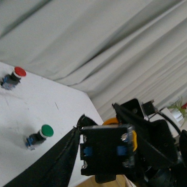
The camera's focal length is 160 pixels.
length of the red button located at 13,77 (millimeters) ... 84
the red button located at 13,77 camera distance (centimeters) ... 46.7
